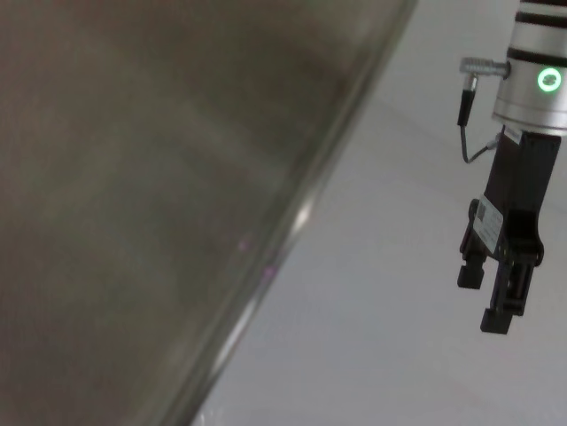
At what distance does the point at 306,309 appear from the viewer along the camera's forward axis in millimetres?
610

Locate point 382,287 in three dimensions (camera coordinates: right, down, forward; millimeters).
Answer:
(107, 85, 621)

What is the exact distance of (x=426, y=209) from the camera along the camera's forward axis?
0.646 m

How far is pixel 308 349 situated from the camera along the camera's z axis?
0.604 metres

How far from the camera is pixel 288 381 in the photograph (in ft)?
1.964

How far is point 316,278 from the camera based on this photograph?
0.616 metres

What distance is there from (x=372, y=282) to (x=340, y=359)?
94mm

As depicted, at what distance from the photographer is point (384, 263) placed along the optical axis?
627 mm

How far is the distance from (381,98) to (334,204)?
0.476ft

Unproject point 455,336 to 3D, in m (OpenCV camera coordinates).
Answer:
(0.190, 0.140, 0.617)

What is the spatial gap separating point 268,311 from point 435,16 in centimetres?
39.3

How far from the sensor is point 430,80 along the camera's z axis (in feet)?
2.152

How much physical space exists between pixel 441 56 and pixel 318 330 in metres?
0.356

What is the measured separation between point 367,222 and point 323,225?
0.052m

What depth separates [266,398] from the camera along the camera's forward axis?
595 millimetres

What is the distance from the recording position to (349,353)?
60.6 cm

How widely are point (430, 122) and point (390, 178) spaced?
0.088 meters

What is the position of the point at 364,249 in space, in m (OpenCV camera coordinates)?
(0.088, 0.042, 0.628)
